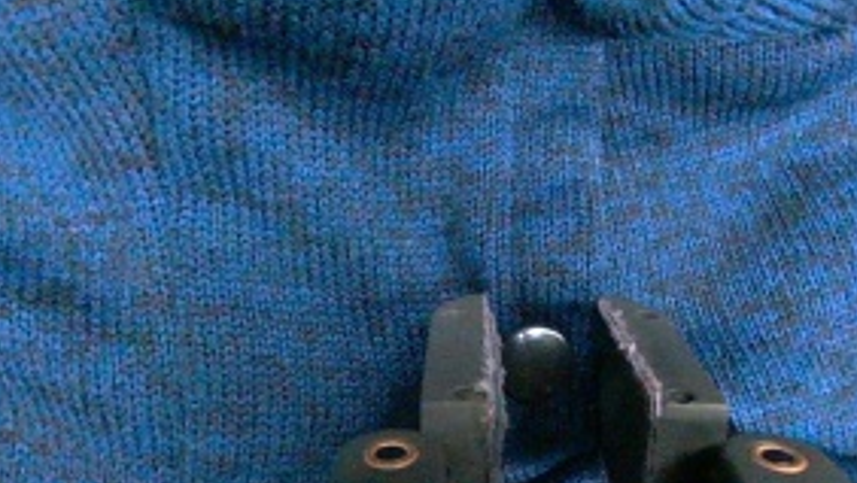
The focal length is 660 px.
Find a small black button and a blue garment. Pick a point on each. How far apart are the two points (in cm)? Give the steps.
Small black button: pixel (539, 356), depth ≈ 9.7 cm
Blue garment: pixel (220, 205), depth ≈ 10.6 cm
Offset in the image plane ≈ 5.6 cm
Depth offset = 10.6 - 9.7 = 0.9 cm
Distance = √(offset in the image plane² + depth offset²) = √(5.6² + 0.9²) = 5.7 cm
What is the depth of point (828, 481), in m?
0.067
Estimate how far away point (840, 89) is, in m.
0.119
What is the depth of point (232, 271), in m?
0.107
